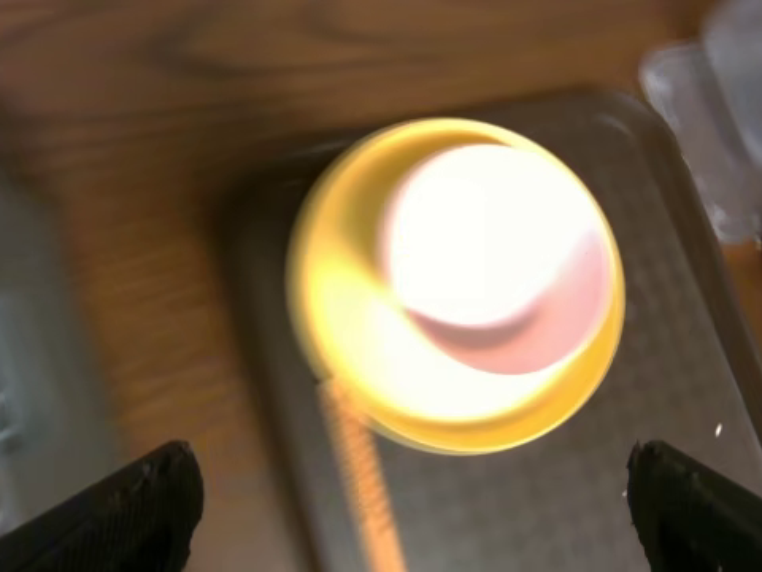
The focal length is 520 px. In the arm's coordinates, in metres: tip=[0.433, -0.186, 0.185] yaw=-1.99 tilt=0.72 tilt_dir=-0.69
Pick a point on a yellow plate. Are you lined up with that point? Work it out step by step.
Yellow plate: at (450, 407)
Spot straight below the gripper: (330, 429)
Error right in the picture ≈ 0.064 m
Error up in the picture ≈ 0.012 m
Picture right, in the arm's axes = (cos(yaw), sin(yaw)) = (cos(-1.99), sin(-1.99)) = (-0.407, -0.913)
Picture up, in the arm's axes = (-sin(yaw), cos(yaw)) = (0.913, -0.407)
Move = error right * picture right + error up * picture up = 0.064 * (-0.407, -0.913) + 0.012 * (0.913, -0.407) = (-0.015, -0.063) m
Target = tip + move = (0.433, -0.186) + (-0.015, -0.063) = (0.418, -0.249) m
Length of the move = sqrt((-0.015)^2 + (-0.063)^2) = 0.065 m
Lined up (within 0.02 m)? 0.065 >= 0.02, so no
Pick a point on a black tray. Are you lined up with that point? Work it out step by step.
Black tray: at (521, 509)
Spot straight below the gripper: (330, 429)
Error right in the picture ≈ 0.108 m
Error up in the picture ≈ -0.044 m
Picture right, in the arm's axes = (cos(yaw), sin(yaw)) = (cos(-1.99), sin(-1.99)) = (-0.407, -0.913)
Picture up, in the arm's axes = (-sin(yaw), cos(yaw)) = (0.913, -0.407)
Move = error right * picture right + error up * picture up = 0.108 * (-0.407, -0.913) + (-0.044) * (0.913, -0.407) = (-0.084, -0.081) m
Target = tip + move = (0.433, -0.186) + (-0.084, -0.081) = (0.349, -0.267) m
Length of the move = sqrt((-0.084)^2 + (-0.081)^2) = 0.117 m
Lined up (within 0.02 m)? 0.117 >= 0.02, so no
